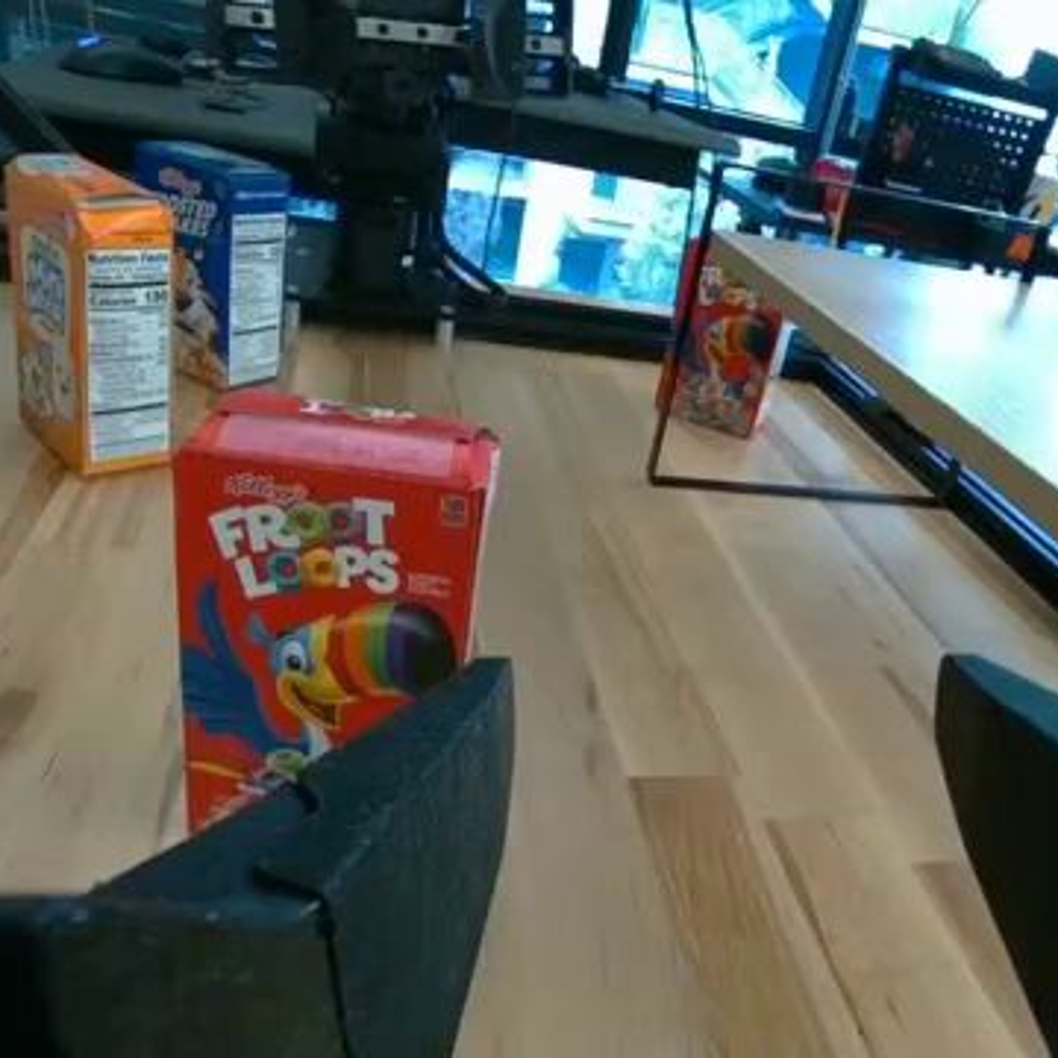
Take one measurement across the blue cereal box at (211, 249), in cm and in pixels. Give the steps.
True size ~ 12.8 cm
Edges: (211, 148), (211, 383)
Size in pixels = 383 - 148 = 235 px
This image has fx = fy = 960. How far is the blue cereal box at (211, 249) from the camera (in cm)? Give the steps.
Distance from the camera = focal length * true size / size in pixels = 960 * 12.8 / 235 = 52.3 cm
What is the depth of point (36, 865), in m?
0.252
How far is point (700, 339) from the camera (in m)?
0.624
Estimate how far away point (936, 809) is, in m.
0.351
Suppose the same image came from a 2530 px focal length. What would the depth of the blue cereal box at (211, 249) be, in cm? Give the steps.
Distance from the camera = focal length * true size / size in pixels = 2530 * 12.8 / 235 = 137.8 cm
